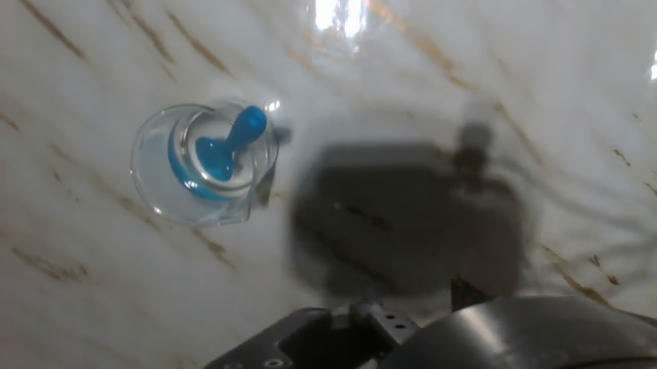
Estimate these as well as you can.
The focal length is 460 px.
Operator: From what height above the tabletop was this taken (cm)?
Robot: about 40.9 cm
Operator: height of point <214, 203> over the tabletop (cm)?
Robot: about 4.5 cm
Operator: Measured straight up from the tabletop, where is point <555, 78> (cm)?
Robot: about 0.0 cm
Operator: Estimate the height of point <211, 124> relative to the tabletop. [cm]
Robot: about 2.1 cm
